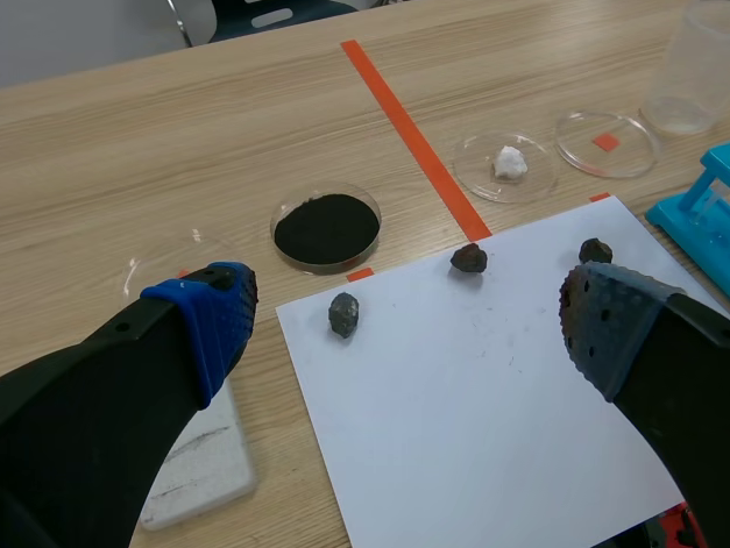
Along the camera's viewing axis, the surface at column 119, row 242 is 0.375 m out.
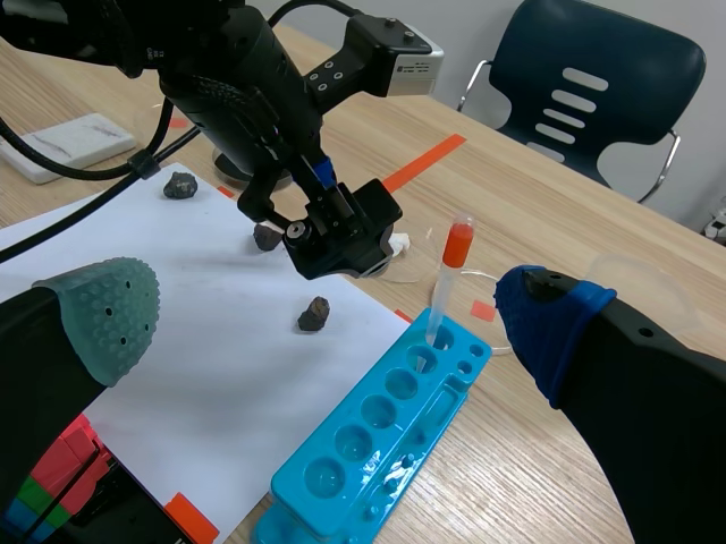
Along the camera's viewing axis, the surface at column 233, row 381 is 0.313 m out.
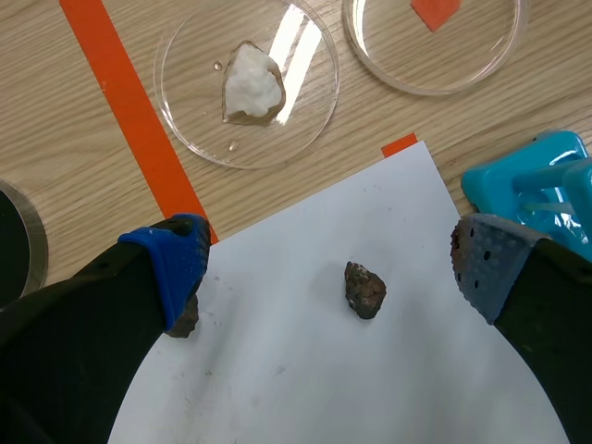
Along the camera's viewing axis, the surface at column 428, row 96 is 0.191 m out.
